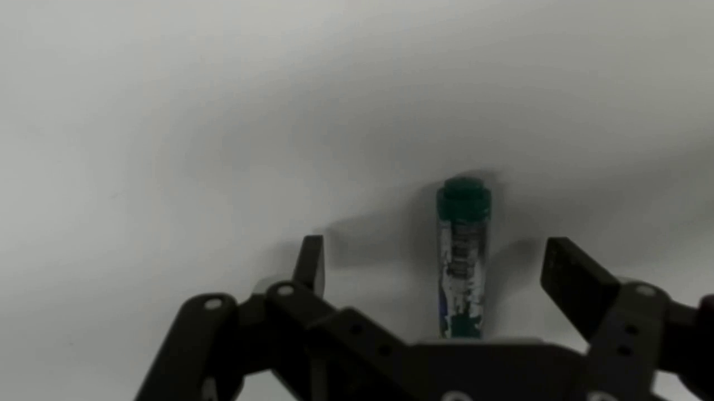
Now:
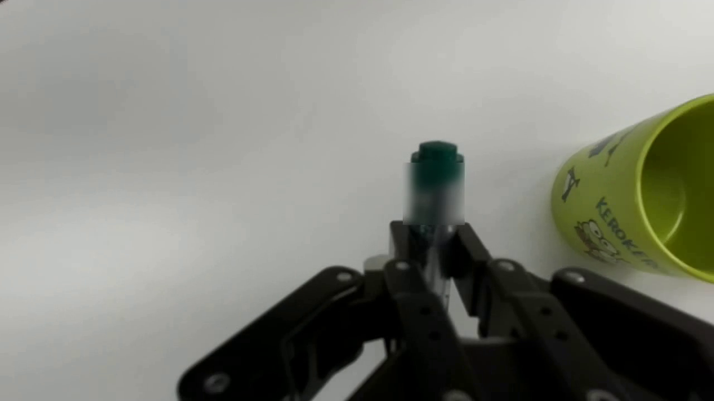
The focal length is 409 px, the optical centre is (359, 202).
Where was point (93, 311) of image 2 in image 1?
[23, 331]
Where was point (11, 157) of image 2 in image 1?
out of view
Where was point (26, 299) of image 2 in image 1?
out of view
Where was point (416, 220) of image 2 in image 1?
moved
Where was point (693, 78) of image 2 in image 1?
out of view
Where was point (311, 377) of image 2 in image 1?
on the gripper
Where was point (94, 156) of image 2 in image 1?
out of view
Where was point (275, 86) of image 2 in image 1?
out of view
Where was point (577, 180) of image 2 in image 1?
out of view
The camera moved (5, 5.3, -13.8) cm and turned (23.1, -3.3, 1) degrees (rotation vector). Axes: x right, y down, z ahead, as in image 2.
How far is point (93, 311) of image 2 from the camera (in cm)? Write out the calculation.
In image 1: (23, 331)
Lens distortion: small
With the camera's turn undone = (23, 331) rotated by (-23.1, 3.3, -1) degrees = (-12, 546)
Disparity in y = 546 - 311 = 235 px
Pixels from centre = 546 - 202 = 344 px
Depth = (focal length * move down - pixels from centre * move ahead) / disparity = (409 * 5.3 - 344 * (-13.8)) / 235 = (2167.7 - (-4747.2)) / 235 = 6914.9 / 235 = 29.4 cm
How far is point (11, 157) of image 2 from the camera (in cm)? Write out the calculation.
In image 1: out of view, so can't triangulate
Depth: about 30.6 cm
